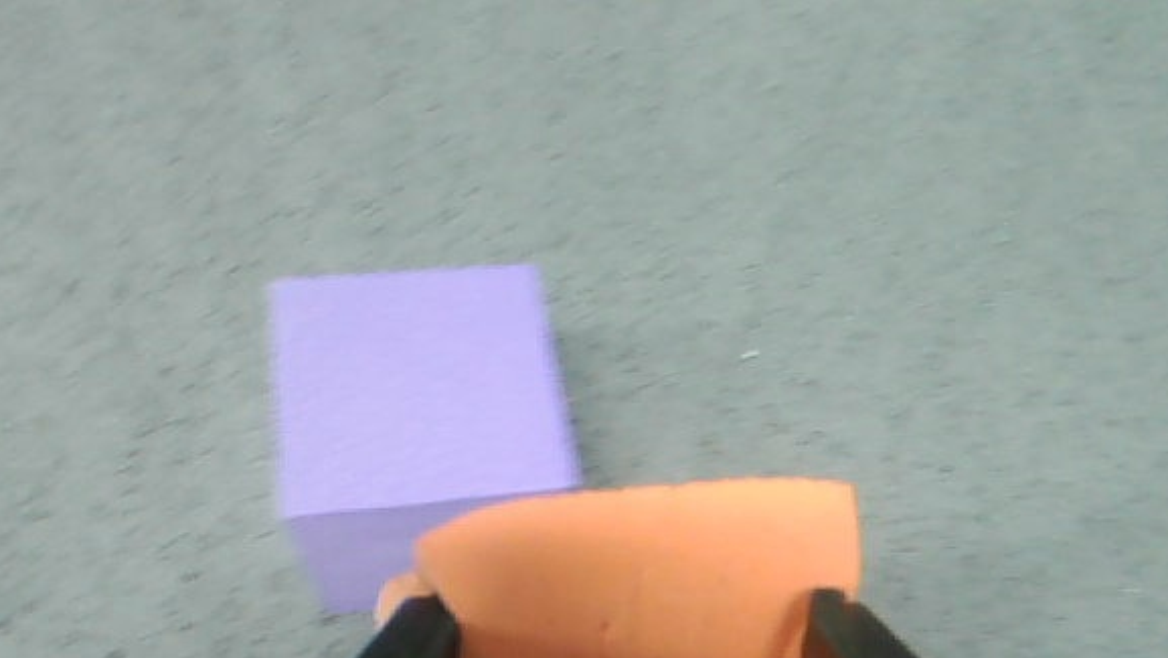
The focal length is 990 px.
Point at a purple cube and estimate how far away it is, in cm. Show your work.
Pixel: (422, 407)
Endpoints: (279, 448), (570, 428)
Apparent size = √((570 − 279)² + (448 − 428)²) = 292 px
Actual size ≈ 6.1 cm
Depth = focal length × actual size / apparent size = 990 × 6.1 / 292 = 20.7 cm
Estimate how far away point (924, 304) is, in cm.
32.3
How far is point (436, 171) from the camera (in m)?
0.328
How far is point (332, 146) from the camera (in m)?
0.328
